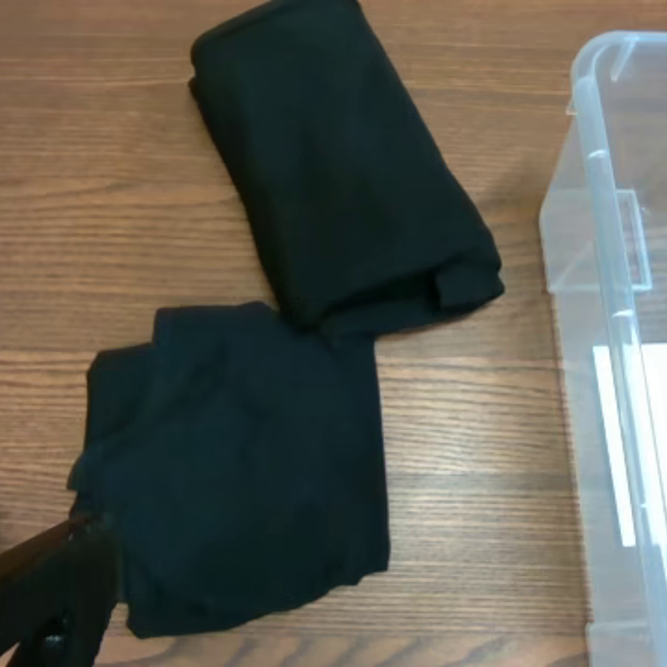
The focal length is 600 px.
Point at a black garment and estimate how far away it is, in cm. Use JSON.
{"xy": [378, 256], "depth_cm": 33.9}
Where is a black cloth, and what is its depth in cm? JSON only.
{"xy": [230, 465], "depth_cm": 32.0}
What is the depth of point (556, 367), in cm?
39.1
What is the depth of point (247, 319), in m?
0.35
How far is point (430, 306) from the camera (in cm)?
37.4
